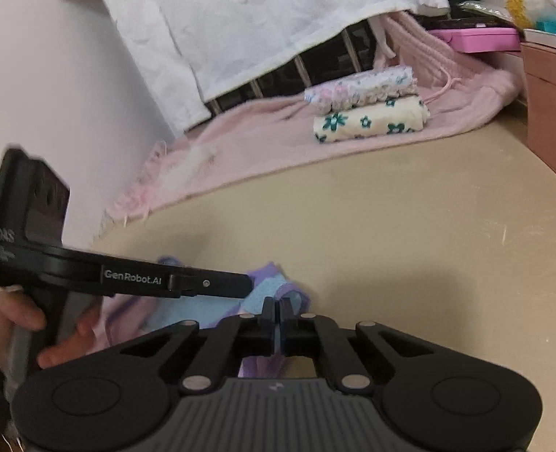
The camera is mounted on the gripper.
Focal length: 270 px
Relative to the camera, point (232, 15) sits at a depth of 0.477 m.
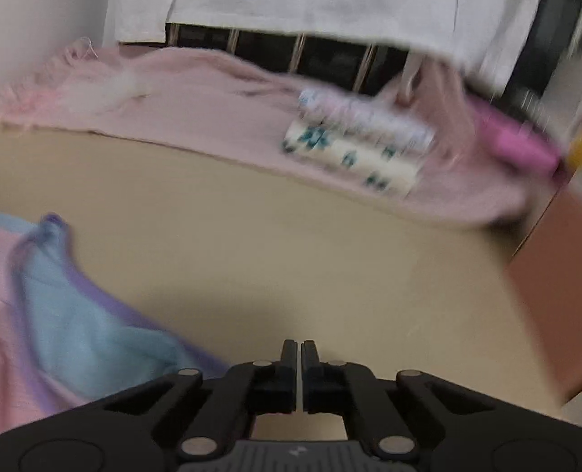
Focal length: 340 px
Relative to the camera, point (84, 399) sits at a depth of 0.133 m.
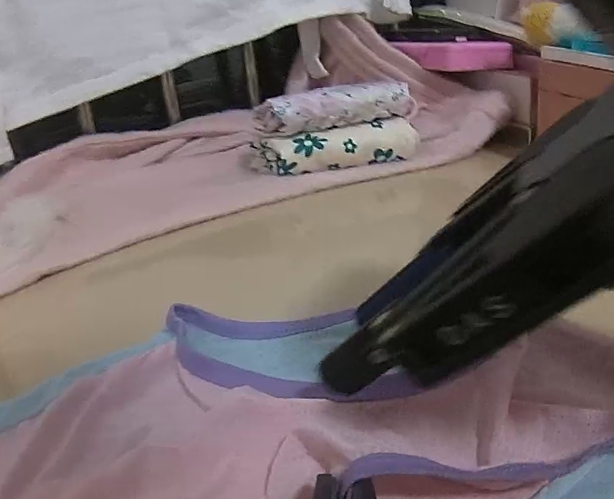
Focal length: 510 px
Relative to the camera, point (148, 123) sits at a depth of 0.752 m.
